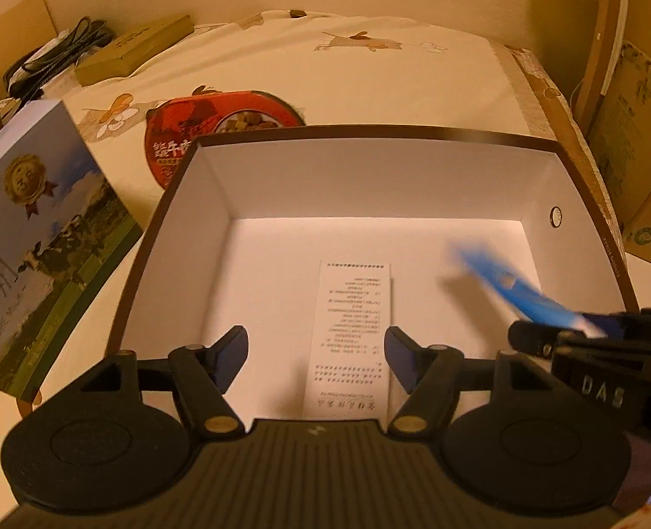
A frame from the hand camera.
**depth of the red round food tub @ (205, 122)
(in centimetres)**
30.0 cm

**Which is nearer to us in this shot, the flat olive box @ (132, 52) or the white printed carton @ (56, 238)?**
the white printed carton

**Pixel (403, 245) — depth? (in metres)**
0.316 m

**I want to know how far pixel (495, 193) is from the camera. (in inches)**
11.3 in

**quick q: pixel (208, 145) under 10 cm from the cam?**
no

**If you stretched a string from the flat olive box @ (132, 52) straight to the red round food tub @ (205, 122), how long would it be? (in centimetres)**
72.0 cm

